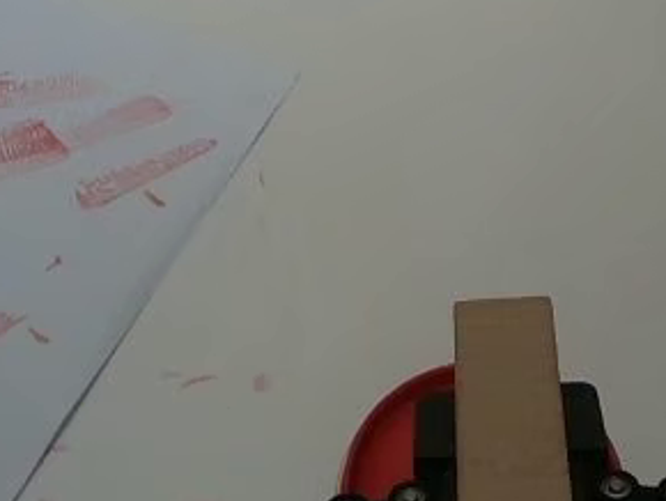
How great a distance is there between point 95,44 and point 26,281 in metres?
0.091

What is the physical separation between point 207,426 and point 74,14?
15.7 centimetres

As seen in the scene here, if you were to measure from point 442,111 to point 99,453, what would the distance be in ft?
0.475

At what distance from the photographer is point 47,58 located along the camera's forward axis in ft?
0.979

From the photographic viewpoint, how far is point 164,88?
11.56 inches

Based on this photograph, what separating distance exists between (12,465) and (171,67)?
0.440 feet

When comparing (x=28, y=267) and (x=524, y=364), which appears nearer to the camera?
(x=524, y=364)

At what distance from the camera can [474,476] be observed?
14.3 centimetres

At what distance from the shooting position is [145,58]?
0.301 meters

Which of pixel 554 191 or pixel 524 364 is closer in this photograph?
pixel 524 364

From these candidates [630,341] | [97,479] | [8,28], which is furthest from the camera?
[8,28]

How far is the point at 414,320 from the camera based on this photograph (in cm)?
24.7

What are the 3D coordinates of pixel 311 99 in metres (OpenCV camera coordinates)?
(-0.007, -0.049, 0.293)

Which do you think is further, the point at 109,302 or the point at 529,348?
the point at 109,302

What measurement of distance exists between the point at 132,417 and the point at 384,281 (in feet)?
0.240

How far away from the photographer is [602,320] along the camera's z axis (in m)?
0.247

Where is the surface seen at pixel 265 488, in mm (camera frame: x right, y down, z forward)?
(-15, 55, 218)

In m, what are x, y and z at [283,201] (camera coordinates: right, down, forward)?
(-0.014, -0.015, 0.269)

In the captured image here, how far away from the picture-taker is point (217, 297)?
24.9 cm

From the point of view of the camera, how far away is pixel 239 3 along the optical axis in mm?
318

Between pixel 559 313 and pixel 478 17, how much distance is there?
4.83 inches

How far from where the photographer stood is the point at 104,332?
0.794 feet

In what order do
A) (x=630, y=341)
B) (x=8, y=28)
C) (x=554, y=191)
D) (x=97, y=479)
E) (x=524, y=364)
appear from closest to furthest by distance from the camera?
(x=524, y=364) → (x=97, y=479) → (x=630, y=341) → (x=554, y=191) → (x=8, y=28)
